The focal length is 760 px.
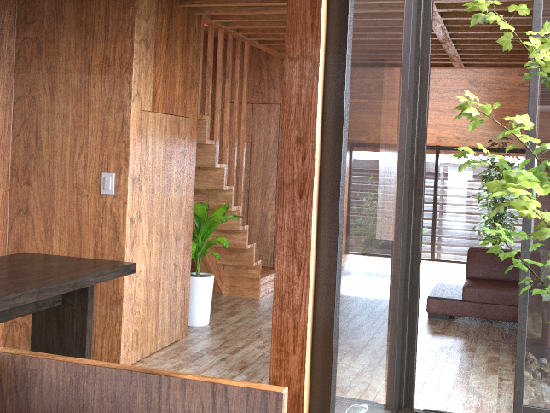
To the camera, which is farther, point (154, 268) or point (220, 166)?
point (220, 166)

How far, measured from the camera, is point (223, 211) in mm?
6029

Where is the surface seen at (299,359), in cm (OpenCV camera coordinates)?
(7, 41, 204)

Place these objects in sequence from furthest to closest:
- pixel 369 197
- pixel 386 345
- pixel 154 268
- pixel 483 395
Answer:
pixel 154 268 → pixel 483 395 → pixel 386 345 → pixel 369 197

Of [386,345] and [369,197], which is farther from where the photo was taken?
[386,345]

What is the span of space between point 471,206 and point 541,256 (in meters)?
6.37

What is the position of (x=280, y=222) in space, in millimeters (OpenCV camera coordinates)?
(16, 42, 2037)

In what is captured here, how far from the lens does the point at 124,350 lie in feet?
15.1

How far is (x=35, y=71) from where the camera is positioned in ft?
15.2

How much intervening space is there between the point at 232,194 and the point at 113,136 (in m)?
1.82

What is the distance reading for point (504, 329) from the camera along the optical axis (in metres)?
6.17

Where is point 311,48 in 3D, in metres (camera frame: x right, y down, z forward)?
(0.10, -0.42, 1.99)

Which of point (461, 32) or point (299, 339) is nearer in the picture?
point (299, 339)

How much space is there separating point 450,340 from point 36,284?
11.3 feet

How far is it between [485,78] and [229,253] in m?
3.88

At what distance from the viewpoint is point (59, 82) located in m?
4.59

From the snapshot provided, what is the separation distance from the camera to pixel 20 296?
10.2ft

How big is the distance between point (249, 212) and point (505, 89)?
3440mm

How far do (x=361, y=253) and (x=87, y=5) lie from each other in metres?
2.65

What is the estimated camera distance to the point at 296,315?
2038mm

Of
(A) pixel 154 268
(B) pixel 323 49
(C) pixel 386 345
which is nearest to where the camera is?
(B) pixel 323 49

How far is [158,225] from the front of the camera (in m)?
4.90

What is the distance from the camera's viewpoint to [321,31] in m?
1.98
